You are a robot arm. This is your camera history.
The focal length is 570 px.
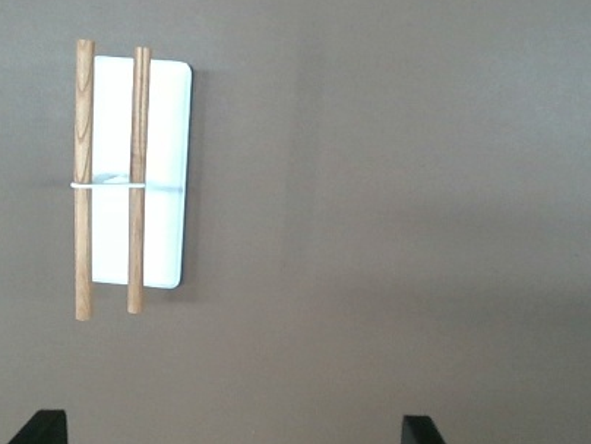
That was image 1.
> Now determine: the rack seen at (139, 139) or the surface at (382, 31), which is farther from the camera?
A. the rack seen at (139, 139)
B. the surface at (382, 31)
B. the surface at (382, 31)
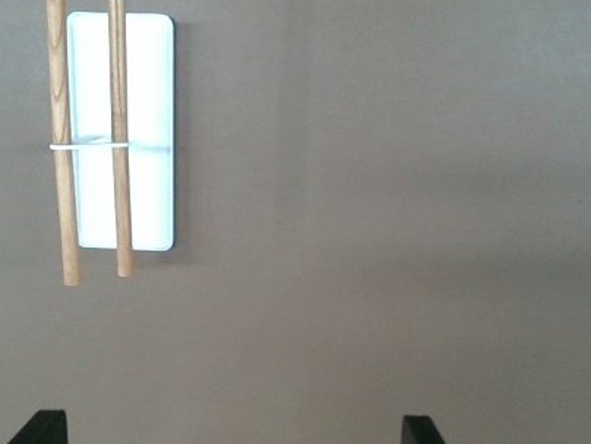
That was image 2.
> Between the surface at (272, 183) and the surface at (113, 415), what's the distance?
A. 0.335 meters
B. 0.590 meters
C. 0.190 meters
A. 0.335 meters
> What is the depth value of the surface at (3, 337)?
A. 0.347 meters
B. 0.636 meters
B. 0.636 meters
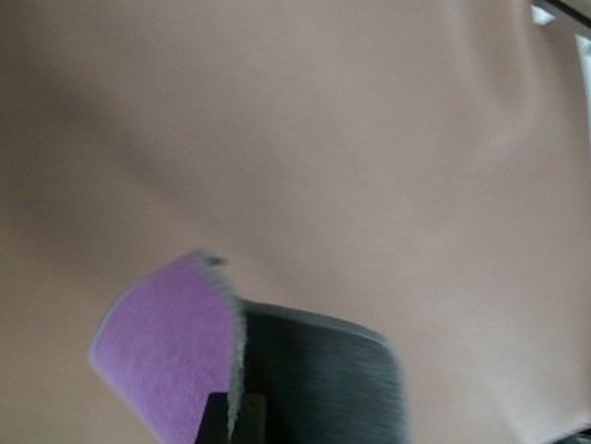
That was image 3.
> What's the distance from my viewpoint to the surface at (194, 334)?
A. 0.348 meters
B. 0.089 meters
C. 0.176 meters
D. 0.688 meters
C. 0.176 meters
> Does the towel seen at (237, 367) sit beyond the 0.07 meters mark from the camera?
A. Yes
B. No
A. Yes
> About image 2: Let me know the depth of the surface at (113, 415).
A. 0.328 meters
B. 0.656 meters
B. 0.656 meters
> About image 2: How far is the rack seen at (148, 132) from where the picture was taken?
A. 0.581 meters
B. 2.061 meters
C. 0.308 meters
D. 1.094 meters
A. 0.581 meters
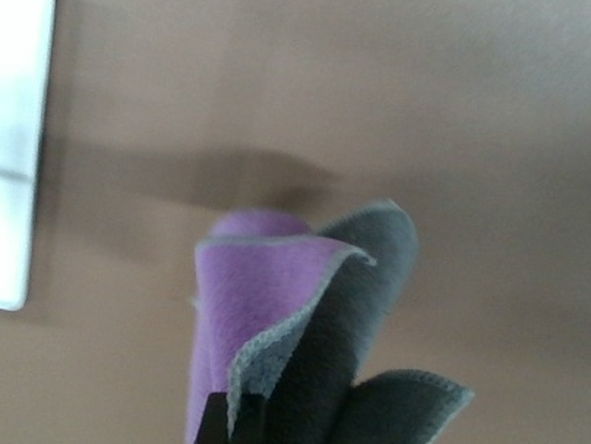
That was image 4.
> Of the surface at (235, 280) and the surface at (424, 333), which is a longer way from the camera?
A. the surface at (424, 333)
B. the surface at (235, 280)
A. the surface at (424, 333)
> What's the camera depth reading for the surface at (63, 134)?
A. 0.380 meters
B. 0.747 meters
A. 0.380 meters
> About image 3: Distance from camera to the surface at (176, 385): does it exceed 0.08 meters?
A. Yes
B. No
A. Yes
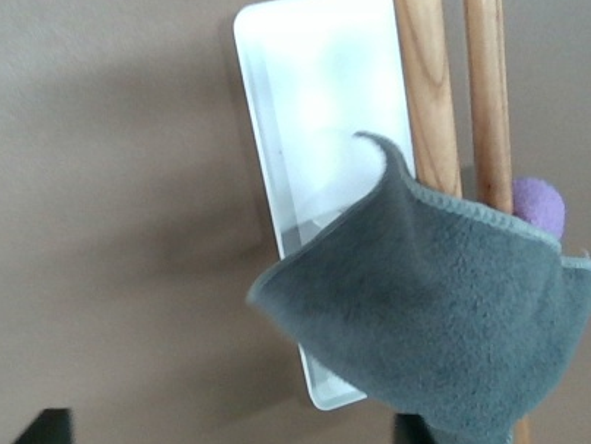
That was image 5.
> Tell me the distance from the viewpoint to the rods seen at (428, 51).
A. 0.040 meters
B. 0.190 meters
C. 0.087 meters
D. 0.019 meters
B. 0.190 meters
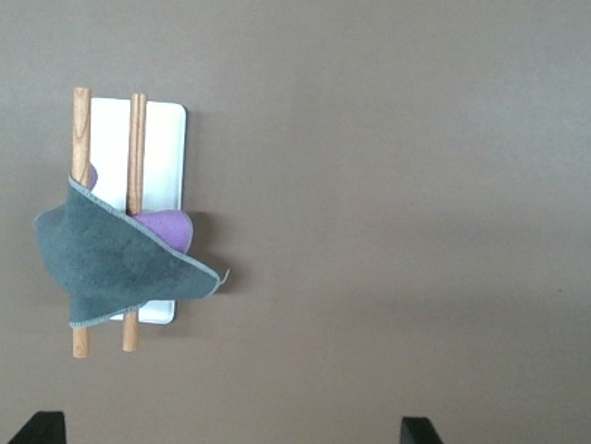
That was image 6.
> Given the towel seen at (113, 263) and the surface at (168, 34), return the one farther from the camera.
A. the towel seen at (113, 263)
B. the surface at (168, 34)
B. the surface at (168, 34)
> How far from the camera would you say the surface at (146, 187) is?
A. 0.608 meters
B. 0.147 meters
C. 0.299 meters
A. 0.608 meters
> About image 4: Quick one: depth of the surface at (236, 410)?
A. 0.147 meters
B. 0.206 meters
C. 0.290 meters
A. 0.147 meters
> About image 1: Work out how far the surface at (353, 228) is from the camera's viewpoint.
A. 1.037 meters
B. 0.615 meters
B. 0.615 meters
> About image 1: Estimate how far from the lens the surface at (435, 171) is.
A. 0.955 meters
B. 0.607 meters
B. 0.607 meters
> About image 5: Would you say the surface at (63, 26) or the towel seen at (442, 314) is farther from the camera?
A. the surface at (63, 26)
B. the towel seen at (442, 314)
A. the surface at (63, 26)
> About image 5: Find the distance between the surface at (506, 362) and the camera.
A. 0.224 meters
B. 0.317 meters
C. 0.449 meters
A. 0.224 meters
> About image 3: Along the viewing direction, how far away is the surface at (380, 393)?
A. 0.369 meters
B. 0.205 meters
B. 0.205 meters
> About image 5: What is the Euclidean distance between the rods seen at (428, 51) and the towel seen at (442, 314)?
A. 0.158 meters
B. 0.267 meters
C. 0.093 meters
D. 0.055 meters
C. 0.093 meters
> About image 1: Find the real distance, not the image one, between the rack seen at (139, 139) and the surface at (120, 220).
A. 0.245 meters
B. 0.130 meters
B. 0.130 meters
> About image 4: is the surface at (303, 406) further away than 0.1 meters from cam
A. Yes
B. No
A. Yes
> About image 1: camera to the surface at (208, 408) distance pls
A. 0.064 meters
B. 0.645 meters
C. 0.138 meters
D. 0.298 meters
B. 0.645 meters
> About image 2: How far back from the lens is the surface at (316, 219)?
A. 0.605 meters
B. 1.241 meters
A. 0.605 meters
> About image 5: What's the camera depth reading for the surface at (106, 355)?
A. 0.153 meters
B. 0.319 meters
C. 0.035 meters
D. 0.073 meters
B. 0.319 meters
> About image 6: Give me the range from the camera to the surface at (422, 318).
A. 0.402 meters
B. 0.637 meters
B. 0.637 meters
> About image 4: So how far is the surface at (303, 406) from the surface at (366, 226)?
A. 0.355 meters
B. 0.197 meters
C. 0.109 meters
B. 0.197 meters
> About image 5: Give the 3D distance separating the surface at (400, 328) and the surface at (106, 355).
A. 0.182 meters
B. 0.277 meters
A. 0.182 meters
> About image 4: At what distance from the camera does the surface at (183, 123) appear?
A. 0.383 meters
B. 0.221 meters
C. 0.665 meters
A. 0.383 meters
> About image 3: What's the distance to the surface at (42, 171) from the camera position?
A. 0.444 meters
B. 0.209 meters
A. 0.444 meters
